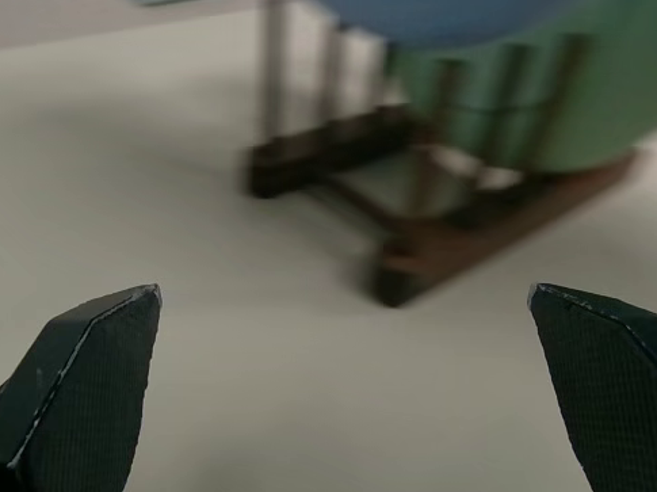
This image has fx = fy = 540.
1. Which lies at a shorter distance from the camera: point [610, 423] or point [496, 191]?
Point [610, 423]
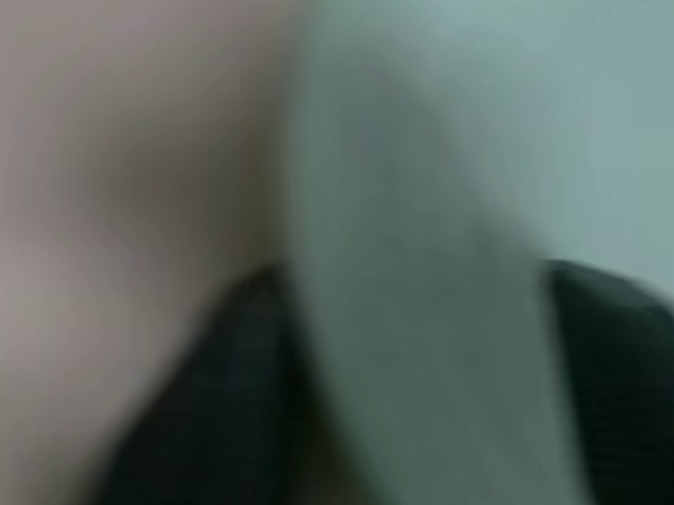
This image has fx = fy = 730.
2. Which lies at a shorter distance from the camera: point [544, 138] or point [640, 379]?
Point [640, 379]
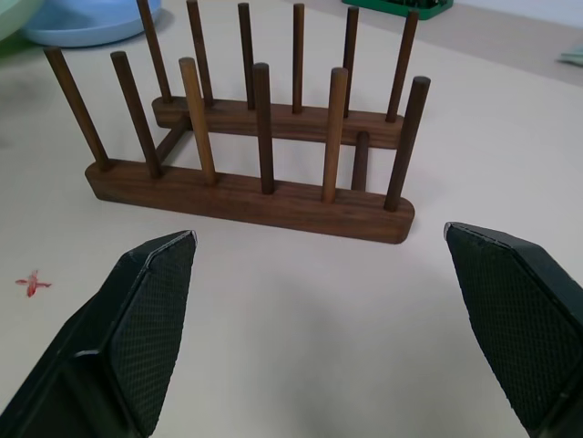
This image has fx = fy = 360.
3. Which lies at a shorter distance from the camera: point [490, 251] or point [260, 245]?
Point [490, 251]
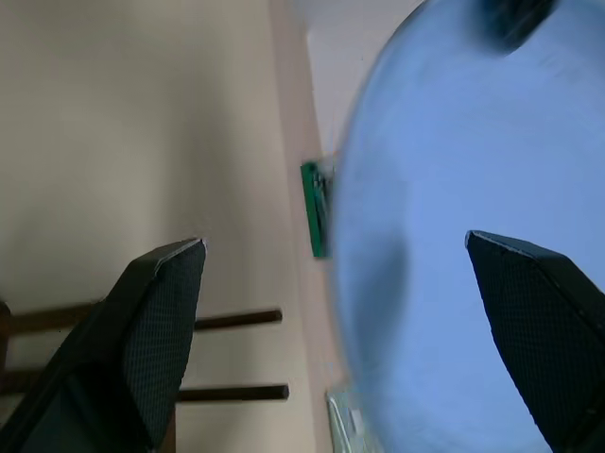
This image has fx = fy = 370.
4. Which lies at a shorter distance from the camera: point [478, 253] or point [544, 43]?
Point [478, 253]
